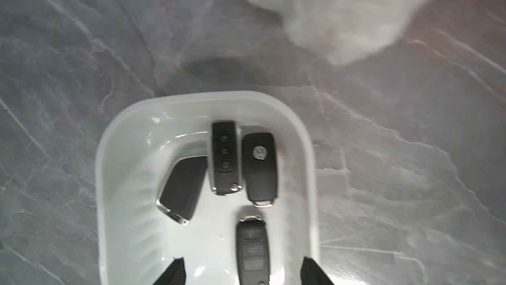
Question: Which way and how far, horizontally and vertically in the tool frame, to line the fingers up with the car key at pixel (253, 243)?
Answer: Right: 6 mm, down: 63 mm.

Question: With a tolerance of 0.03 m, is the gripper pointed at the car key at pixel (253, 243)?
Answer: No.

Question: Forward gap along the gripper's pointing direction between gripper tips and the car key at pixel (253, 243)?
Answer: 68 mm.

